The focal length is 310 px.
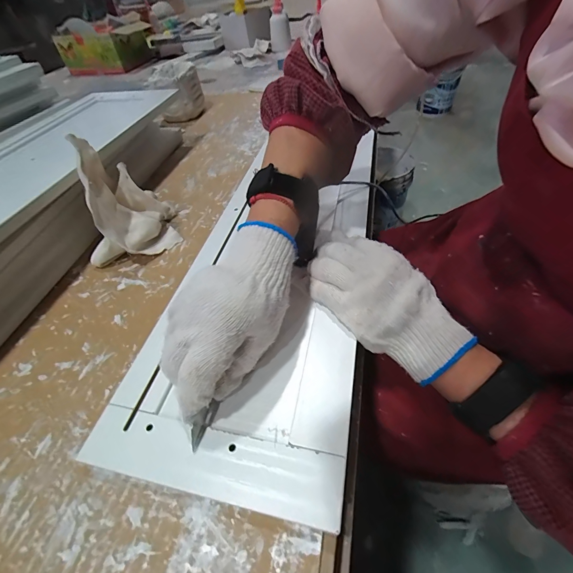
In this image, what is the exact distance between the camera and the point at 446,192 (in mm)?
1683

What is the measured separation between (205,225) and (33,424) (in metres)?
0.263

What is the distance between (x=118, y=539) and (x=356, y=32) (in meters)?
0.383

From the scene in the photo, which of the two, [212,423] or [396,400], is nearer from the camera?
[212,423]

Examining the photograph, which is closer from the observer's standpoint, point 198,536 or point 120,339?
point 198,536

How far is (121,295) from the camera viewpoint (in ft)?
1.091

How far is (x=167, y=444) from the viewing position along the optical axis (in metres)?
0.214

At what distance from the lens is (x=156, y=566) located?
0.180 meters

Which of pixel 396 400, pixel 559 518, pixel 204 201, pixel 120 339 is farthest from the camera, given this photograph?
pixel 204 201

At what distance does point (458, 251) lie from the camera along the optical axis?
33.9 centimetres

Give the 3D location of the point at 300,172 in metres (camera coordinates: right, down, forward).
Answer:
(0.012, -0.094, 0.255)

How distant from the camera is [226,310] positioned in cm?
19.5

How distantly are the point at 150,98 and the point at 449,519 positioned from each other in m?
1.148

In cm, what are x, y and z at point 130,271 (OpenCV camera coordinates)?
(-17.9, -1.8, 35.7)

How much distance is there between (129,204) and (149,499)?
0.316m

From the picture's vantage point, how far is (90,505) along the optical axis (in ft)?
0.667

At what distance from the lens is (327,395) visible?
0.748 ft

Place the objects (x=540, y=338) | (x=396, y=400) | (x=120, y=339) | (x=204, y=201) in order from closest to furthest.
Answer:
(x=540, y=338) < (x=120, y=339) < (x=396, y=400) < (x=204, y=201)

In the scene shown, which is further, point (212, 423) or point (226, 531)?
point (212, 423)

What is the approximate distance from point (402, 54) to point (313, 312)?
0.685 feet

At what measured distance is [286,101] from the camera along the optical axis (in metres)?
0.261

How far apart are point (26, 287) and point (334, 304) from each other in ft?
1.085

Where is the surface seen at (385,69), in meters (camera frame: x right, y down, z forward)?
(0.074, -0.162, 0.233)
